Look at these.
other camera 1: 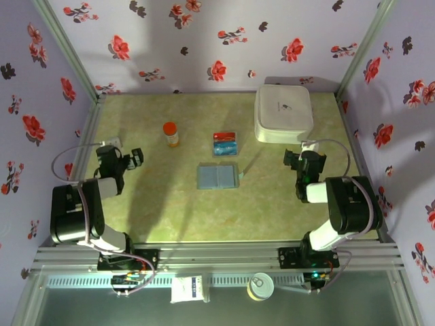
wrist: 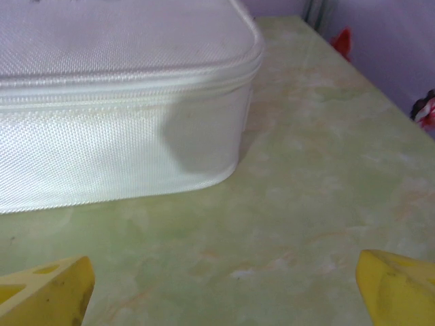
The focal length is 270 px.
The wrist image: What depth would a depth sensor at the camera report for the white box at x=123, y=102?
4.9 inches

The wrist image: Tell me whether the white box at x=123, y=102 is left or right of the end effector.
Left

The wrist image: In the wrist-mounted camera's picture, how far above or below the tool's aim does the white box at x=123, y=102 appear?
Up by 1.8 inches

